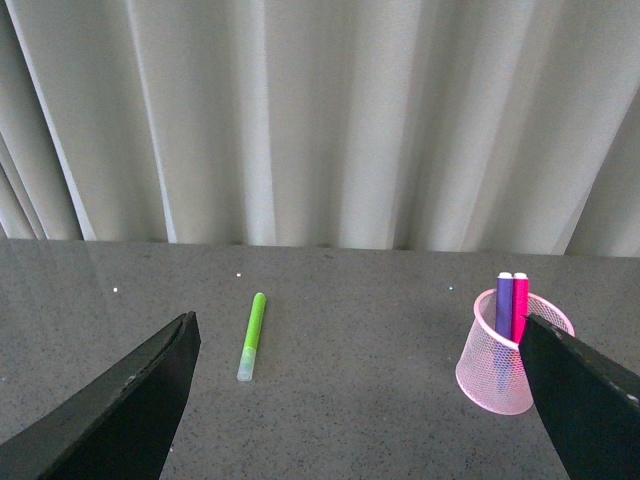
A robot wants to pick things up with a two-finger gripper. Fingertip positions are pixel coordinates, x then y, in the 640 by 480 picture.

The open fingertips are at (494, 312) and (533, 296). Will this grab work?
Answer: Yes

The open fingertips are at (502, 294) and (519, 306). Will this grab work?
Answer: No

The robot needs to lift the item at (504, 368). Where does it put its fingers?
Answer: [[477, 281], [536, 325]]

